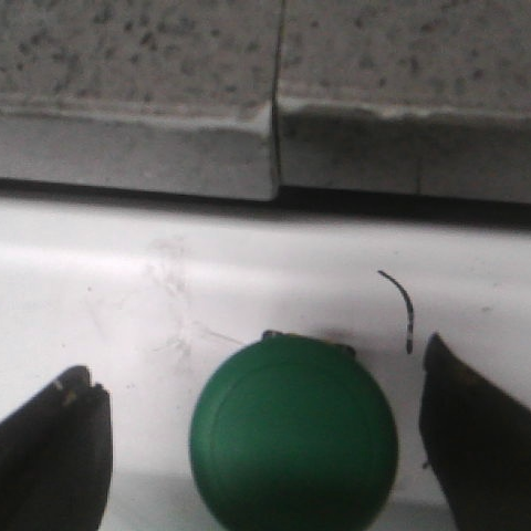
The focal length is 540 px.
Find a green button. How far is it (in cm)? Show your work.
Position in the image: (294, 434)
Endpoints: (190, 433), (395, 433)
Apparent size = 395 - 190 = 205 px
Physical size ≈ 3.8 cm
Depth = focal length * physical size / apparent size = 540 * 3.8 / 205 = 10.0 cm
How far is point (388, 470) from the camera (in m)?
0.099
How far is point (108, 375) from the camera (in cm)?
18.2
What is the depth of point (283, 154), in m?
0.113
